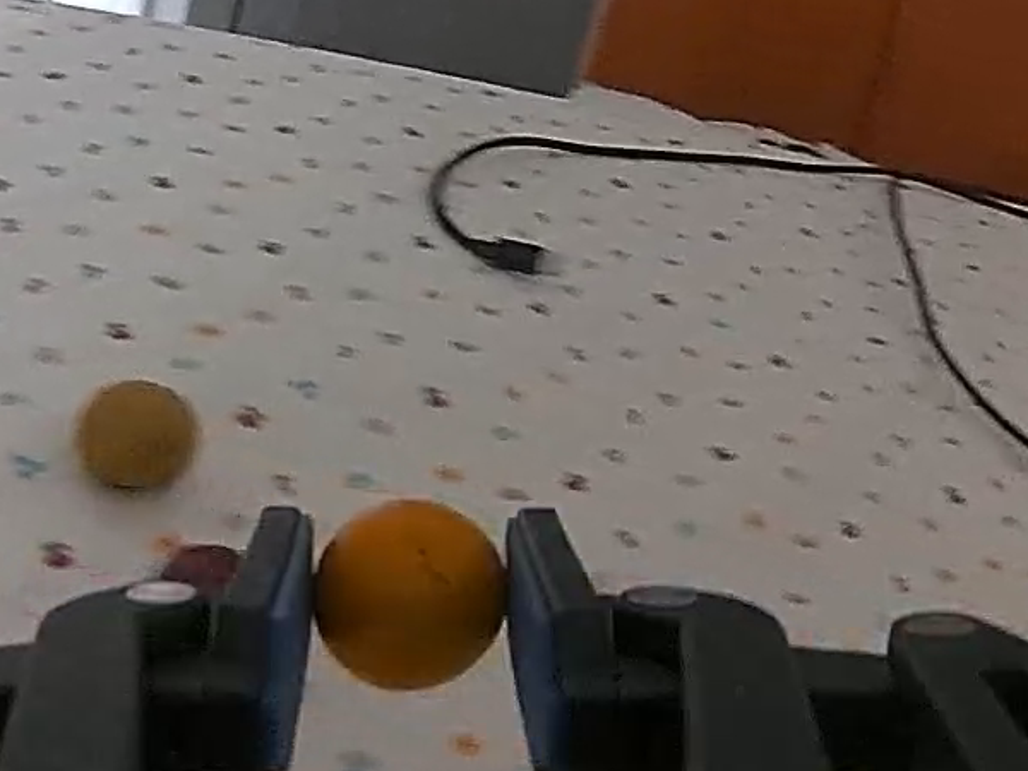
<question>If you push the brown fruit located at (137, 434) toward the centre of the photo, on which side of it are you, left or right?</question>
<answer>left</answer>
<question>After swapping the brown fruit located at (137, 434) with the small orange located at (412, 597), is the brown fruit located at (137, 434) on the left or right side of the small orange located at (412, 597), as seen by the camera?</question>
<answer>right</answer>
